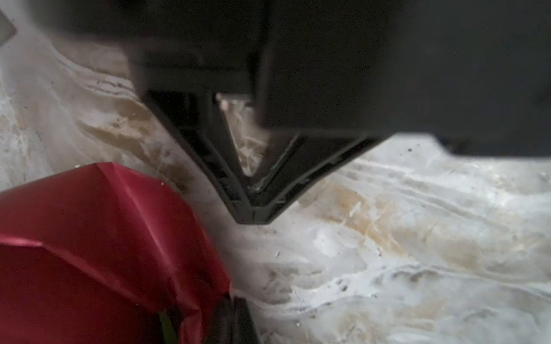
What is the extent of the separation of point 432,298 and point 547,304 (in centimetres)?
3.4

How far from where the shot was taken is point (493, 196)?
111 mm

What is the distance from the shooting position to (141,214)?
121mm

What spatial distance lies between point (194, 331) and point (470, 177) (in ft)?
0.365

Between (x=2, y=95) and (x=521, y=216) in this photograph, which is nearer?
(x=521, y=216)

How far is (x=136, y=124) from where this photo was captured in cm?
12.6

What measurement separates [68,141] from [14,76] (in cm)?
4.6

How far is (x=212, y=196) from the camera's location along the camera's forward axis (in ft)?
0.416

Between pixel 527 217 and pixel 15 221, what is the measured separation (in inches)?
6.49

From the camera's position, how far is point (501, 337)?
120mm

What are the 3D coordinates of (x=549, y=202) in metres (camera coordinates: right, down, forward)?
(0.089, 0.009, 0.109)

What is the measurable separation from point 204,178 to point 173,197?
0.016 metres

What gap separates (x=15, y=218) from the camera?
7.6cm

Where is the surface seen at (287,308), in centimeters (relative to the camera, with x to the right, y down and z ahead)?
(0.4, 5.6, 13.1)

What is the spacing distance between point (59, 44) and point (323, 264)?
0.517 ft

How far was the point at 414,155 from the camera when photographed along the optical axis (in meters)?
0.112

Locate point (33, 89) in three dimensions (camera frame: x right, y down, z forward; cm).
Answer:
(-12.8, -4.1, 13.1)

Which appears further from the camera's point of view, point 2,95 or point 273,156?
point 2,95

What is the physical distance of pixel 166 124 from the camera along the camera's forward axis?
0.061 m

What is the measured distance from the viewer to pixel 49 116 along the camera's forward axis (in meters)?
0.133
